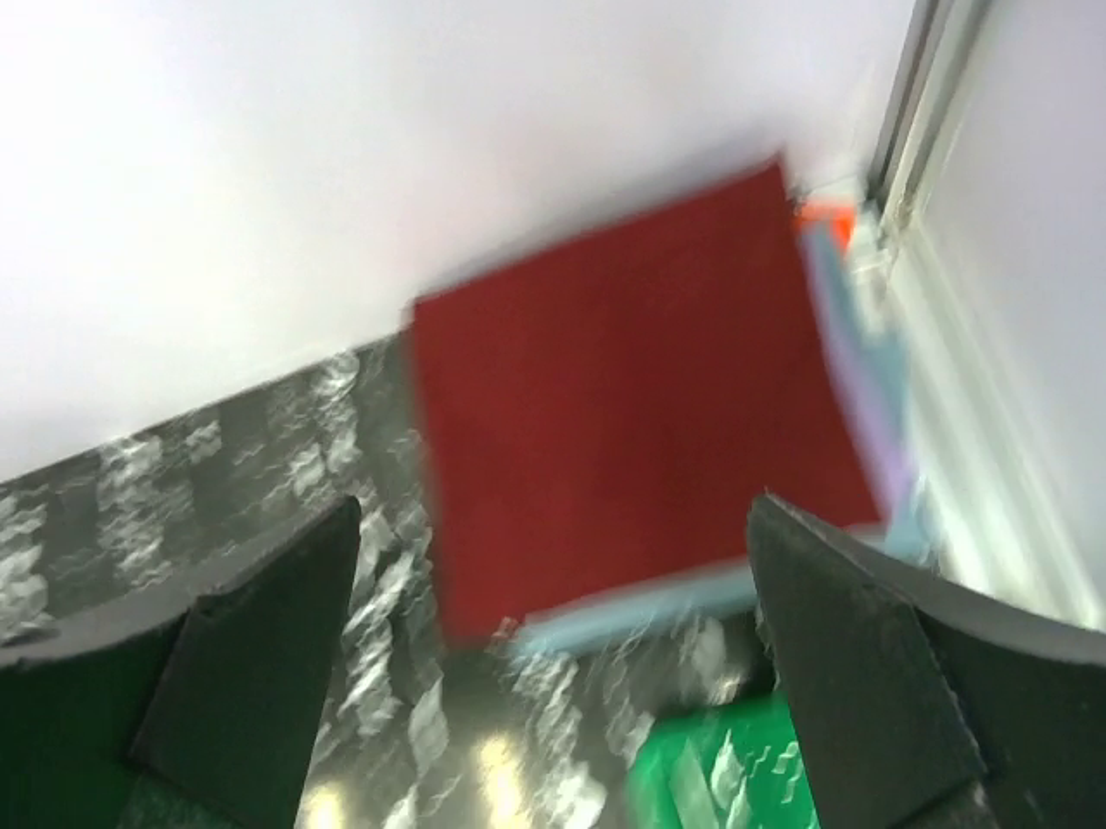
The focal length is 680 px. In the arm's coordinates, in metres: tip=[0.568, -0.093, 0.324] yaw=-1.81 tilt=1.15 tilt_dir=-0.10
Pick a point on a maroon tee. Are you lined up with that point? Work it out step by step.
Maroon tee: pixel (631, 399)
Going straight down, the gripper lands at: (685, 562)
Offset right in the image ≈ -0.026 m
Offset up in the image ≈ 0.095 m
Image right, in the arm's axes = (cos(yaw), sin(yaw)) = (cos(-1.81), sin(-1.81)) = (-0.237, -0.972)
Image up, in the arm's axes = (-sin(yaw), cos(yaw)) = (0.972, -0.237)
Move = offset right × image right + offset up × image up = -0.026 × (-0.237, -0.972) + 0.095 × (0.972, -0.237) = (0.099, 0.003) m
New position = tip + move = (0.568, -0.093) + (0.099, 0.003) = (0.667, -0.090) m
Distance to move = √(0.099² + 0.003²) = 0.099 m
Lined up (within 0.02 m)? 0.099 ≥ 0.02, so no
